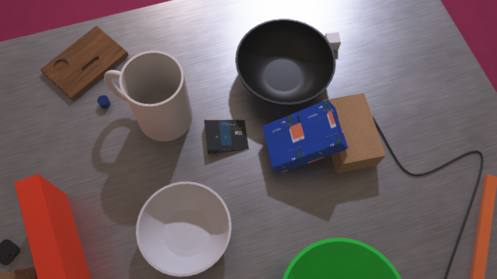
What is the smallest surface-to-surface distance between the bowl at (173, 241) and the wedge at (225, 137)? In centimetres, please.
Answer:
6
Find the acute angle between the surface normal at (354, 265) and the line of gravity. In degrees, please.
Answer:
57
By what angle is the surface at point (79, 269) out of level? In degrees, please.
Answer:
90
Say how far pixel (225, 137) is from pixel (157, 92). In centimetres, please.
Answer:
12
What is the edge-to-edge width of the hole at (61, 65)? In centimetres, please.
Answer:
2
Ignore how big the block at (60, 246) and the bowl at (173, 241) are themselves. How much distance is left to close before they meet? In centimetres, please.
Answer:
7
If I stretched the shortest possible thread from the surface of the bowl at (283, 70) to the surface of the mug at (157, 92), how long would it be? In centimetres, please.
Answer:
8
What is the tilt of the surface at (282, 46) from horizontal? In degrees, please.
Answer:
37
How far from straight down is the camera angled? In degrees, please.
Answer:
22
